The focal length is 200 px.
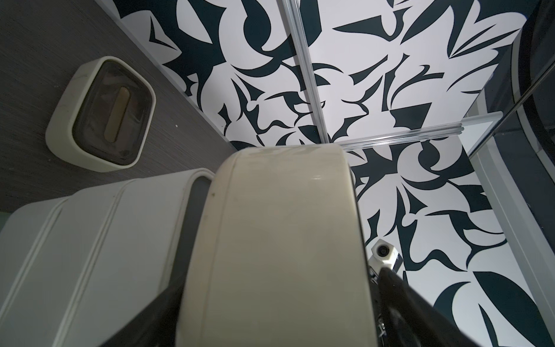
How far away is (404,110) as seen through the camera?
2.341 feet

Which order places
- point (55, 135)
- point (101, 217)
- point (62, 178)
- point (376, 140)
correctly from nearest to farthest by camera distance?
point (101, 217)
point (55, 135)
point (62, 178)
point (376, 140)

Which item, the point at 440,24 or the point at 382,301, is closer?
the point at 382,301

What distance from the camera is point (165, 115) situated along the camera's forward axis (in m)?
0.582

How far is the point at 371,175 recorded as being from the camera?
2.733 ft

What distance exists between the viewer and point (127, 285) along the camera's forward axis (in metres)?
0.114

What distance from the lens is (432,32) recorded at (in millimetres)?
482

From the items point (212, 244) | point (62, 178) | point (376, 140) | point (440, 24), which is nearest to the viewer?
point (212, 244)

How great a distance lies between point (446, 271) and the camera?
61.9 centimetres

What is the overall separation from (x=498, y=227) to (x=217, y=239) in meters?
0.914

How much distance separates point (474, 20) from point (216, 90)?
28.58 inches

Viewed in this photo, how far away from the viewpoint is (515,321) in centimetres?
52.2

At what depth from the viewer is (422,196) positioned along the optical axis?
0.730 m

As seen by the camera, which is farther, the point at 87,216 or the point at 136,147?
the point at 136,147

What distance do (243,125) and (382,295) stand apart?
80.7 centimetres

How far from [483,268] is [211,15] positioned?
1.015 m

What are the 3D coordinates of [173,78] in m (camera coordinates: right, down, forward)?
(-0.331, -0.284, 0.638)

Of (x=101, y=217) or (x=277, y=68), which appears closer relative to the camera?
(x=101, y=217)

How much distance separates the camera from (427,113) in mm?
724

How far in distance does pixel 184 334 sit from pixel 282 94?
694 millimetres

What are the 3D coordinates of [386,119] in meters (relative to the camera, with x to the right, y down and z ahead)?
(0.431, -0.199, 0.763)

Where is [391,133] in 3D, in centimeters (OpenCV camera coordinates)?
(49.3, -16.2, 83.4)

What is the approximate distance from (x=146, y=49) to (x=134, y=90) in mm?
215
